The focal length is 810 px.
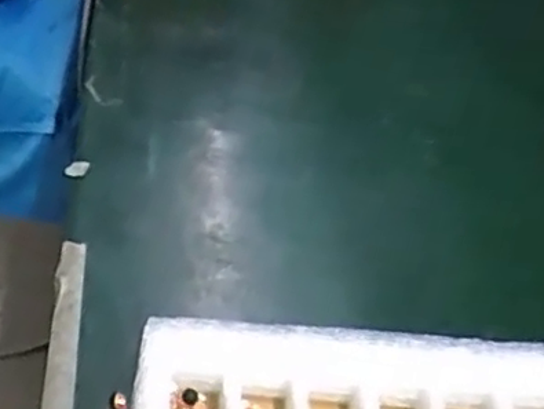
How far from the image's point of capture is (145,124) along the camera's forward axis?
0.48 meters

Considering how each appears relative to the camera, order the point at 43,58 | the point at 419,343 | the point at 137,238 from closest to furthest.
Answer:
the point at 419,343
the point at 137,238
the point at 43,58

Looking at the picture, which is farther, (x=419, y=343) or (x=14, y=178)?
(x=14, y=178)

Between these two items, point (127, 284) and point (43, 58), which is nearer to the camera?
point (127, 284)

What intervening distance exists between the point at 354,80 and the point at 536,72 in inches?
5.66

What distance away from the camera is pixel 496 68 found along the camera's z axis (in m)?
0.58

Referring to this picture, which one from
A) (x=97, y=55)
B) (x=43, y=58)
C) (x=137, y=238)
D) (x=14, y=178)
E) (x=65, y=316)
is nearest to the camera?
(x=65, y=316)

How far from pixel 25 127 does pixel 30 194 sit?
12.0 centimetres

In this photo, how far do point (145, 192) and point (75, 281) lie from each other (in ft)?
0.23

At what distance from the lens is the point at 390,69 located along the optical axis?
0.55m

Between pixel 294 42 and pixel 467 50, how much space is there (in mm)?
123

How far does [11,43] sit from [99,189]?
385 millimetres

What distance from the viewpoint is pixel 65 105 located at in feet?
2.57

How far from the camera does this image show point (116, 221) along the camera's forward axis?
449 mm

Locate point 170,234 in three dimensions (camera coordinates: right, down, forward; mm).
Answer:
(-56, 17, 446)

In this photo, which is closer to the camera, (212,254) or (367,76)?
(212,254)

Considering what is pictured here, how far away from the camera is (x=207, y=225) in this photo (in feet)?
1.49

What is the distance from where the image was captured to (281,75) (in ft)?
1.84

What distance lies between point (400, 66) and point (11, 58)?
0.41 meters

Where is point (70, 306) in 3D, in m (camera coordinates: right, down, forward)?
(-0.101, 0.051, 0.406)

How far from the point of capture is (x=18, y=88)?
768mm

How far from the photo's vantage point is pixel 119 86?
1.688 feet

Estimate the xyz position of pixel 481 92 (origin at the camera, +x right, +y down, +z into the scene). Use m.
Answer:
(0.141, -0.076, 0.559)
